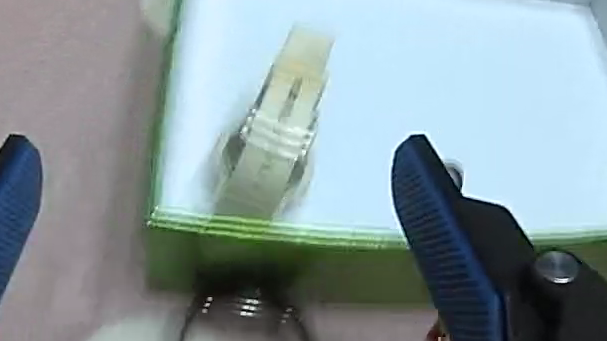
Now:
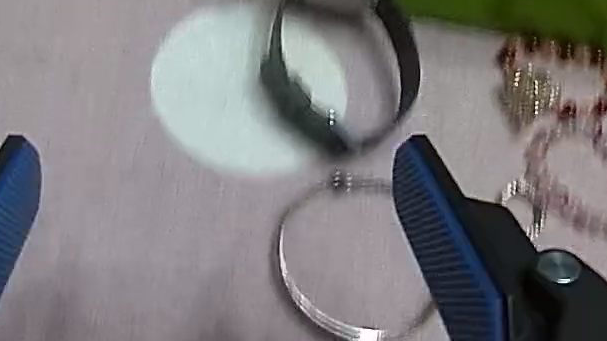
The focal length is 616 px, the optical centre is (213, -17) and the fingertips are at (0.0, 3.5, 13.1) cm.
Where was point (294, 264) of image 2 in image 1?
out of view
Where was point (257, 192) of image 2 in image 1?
out of view
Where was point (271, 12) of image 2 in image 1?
[174, 335]
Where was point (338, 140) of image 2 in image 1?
out of view
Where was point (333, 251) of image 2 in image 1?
out of view
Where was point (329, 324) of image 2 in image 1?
out of view
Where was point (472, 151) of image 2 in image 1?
out of view
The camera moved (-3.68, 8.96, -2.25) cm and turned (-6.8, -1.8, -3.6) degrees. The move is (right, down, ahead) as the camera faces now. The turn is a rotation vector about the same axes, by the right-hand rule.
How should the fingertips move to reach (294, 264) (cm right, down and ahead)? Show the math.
In image 1: out of view, so can't triangulate
Depth by eye ≈ 18.0 cm
Right of the camera ≈ 2.6 cm
Down from the camera ≈ 8.9 cm
Offset = (right, down, depth) - fingertips = (2.6, 8.9, 18.0) - (0.0, 3.5, 13.1) = (2.6, 5.4, 4.9) cm
Would the fingertips close on that exact spot? no
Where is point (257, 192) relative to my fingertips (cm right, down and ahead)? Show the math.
In image 1: out of view, so can't triangulate
Depth by eye ≈ 19.4 cm
Right of the camera ≈ 1.4 cm
Down from the camera ≈ 6.9 cm
Offset = (right, down, depth) - fingertips = (1.4, 6.9, 19.4) - (0.0, 3.5, 13.1) = (1.4, 3.4, 6.3) cm
Would the fingertips close on that exact spot? no
